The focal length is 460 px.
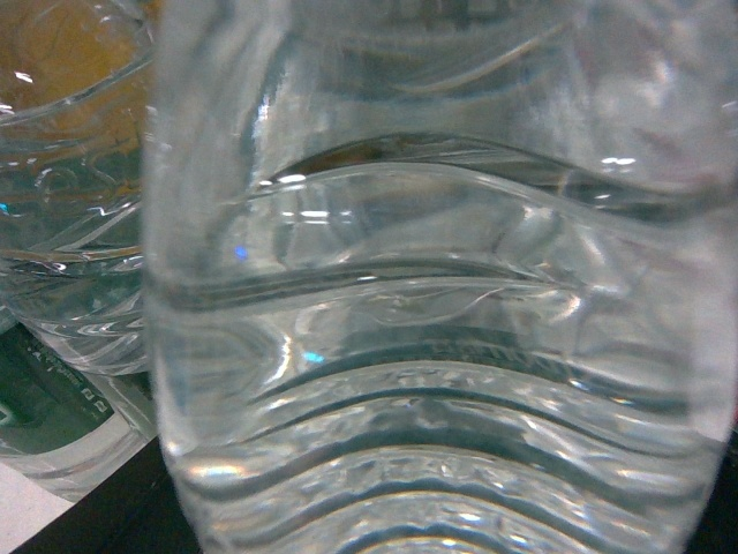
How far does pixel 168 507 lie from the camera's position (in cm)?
7.4

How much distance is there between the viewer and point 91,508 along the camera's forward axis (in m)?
0.067

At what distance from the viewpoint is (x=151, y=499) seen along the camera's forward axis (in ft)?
0.230

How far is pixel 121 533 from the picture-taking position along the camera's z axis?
6.3 centimetres

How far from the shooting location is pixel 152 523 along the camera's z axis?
0.070 meters

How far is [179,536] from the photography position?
0.078 m

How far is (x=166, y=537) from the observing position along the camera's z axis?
0.075 metres
